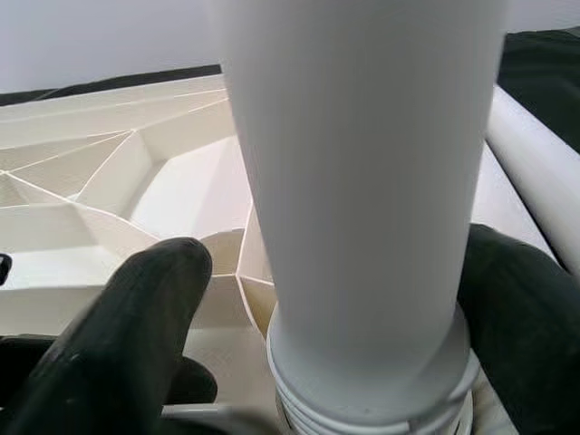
Prompt: If you measured straight from the point at (169, 315) to the point at (130, 202) with a ruler, what would you get? Use inches.
Response: 9.3 inches

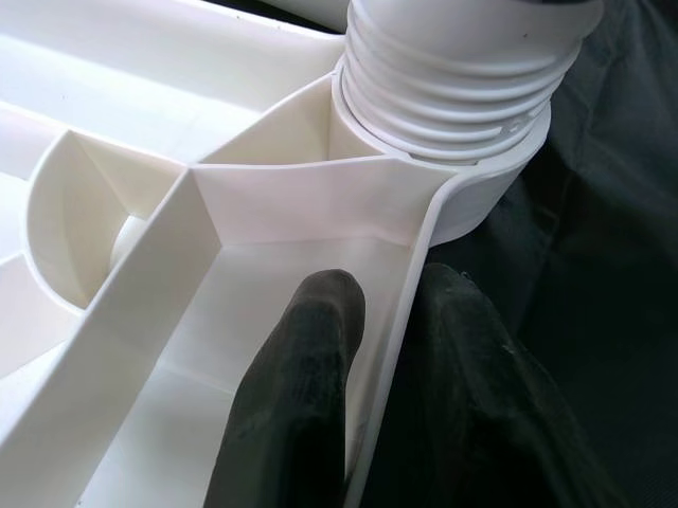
Prompt: If you measured straight from the point at (326, 118) to the point at (214, 155) with a ruler, what would you get? Use inches.
Response: 1.5 inches

